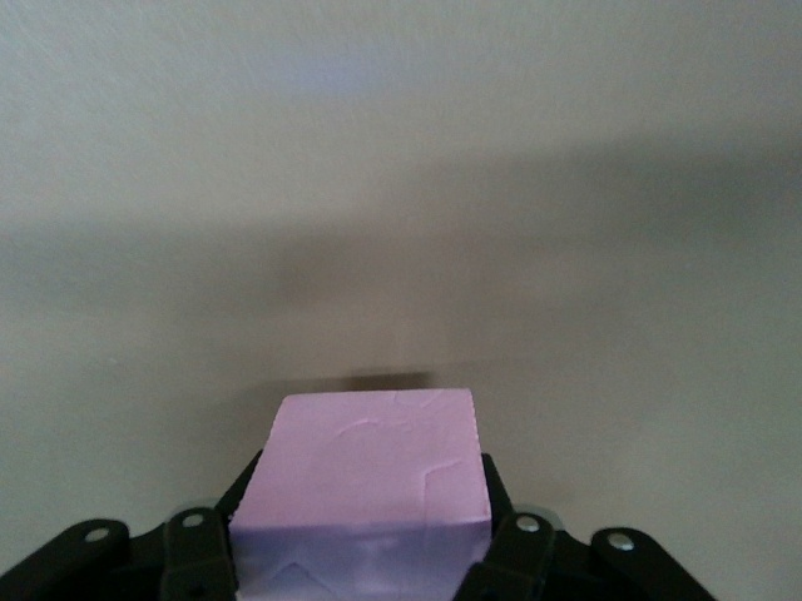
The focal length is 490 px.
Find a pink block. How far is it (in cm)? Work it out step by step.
Position in the image: (366, 506)
Edge pixels: (244, 495), (486, 495)
Apparent span = 486 − 244 = 242 px
Real span ≈ 6.1 cm
Depth = focal length × real span ÷ apparent span = 490 × 6.1 ÷ 242 = 12.4 cm
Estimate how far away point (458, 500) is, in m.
0.119
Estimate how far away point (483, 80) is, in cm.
15.6
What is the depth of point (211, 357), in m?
0.184
